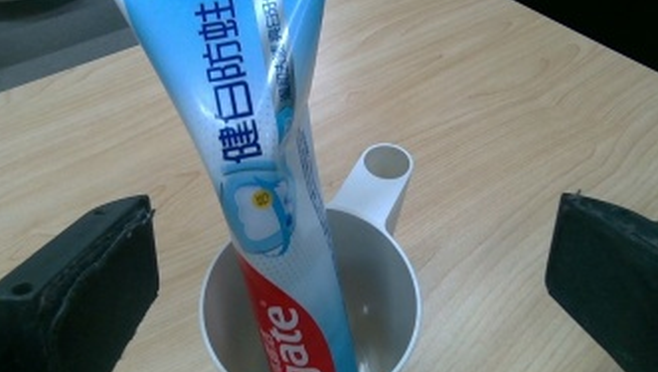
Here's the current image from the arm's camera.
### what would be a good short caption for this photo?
toothpaste standing in a white cup

### For this image, determine the depth of the white cup at [394, 293].
That's 16.8 cm.

### Identify the one closer to the camera: the point at [587, 359] or the point at [350, 126].
The point at [587, 359] is nearer the lens.

### Checking: how far is the point at [191, 50] from my camera right now?
It's roughly 10.1 cm from the lens.

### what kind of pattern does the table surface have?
light wood grain

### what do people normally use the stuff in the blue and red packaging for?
brushing teeth

### Please report the distance between the lens and the point at [68, 189].
Maybe 29.7 cm.

